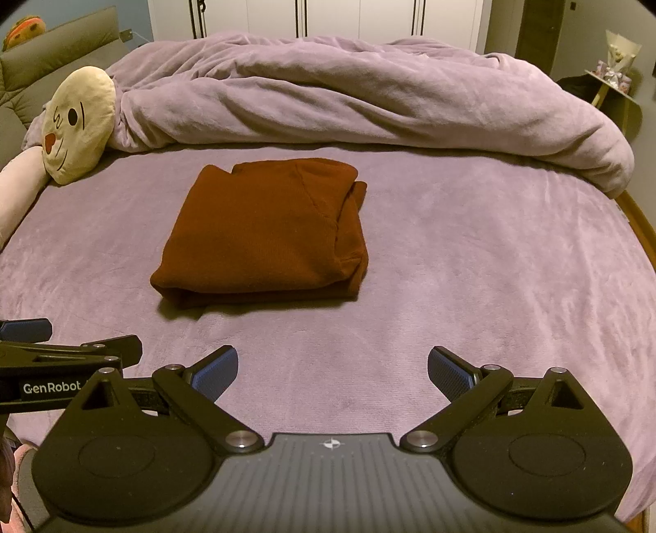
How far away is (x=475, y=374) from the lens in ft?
0.305

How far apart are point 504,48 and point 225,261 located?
3.346m

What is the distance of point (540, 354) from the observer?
26.0cm

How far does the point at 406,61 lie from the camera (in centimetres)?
45.0

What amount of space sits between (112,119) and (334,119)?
489 mm

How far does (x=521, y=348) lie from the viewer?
26.8cm

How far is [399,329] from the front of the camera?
0.296 metres

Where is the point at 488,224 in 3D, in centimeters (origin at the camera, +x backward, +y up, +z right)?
(-38.8, 7.4, 22.1)

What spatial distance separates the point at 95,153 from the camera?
19.27 inches

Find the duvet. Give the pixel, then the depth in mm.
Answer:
[369,94], 467 mm

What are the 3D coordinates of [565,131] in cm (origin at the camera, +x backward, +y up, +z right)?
(-43.1, 29.8, 47.7)

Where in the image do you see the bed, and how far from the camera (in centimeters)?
[492,254], 35.3 centimeters

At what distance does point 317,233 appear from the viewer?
1.022ft

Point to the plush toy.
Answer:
(78, 123)

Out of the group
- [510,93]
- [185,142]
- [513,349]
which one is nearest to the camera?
[513,349]

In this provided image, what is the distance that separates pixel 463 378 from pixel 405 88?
506 millimetres

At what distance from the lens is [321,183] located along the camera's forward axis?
36.9cm

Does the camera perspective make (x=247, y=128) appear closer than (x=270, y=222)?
No

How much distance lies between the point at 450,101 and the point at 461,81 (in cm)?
5.6

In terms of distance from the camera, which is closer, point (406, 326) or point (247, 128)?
point (406, 326)
